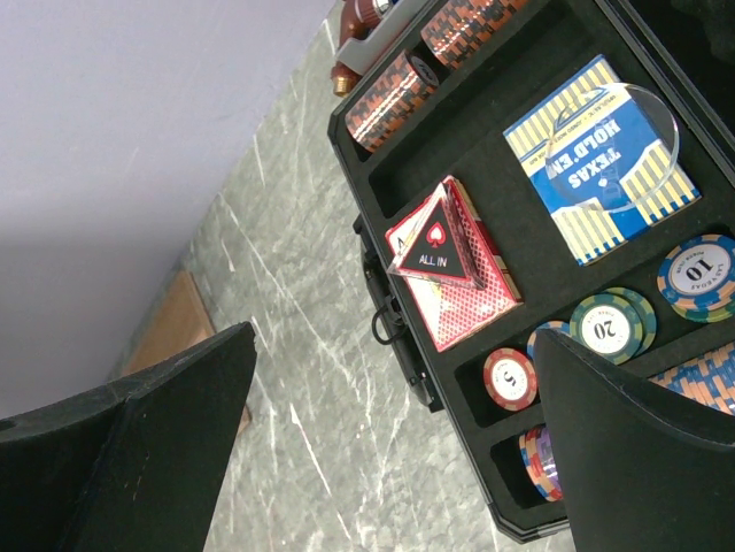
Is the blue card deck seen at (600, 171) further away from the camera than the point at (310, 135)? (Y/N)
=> N.
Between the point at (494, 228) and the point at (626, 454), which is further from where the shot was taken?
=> point at (494, 228)
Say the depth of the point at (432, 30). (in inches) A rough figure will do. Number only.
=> 12
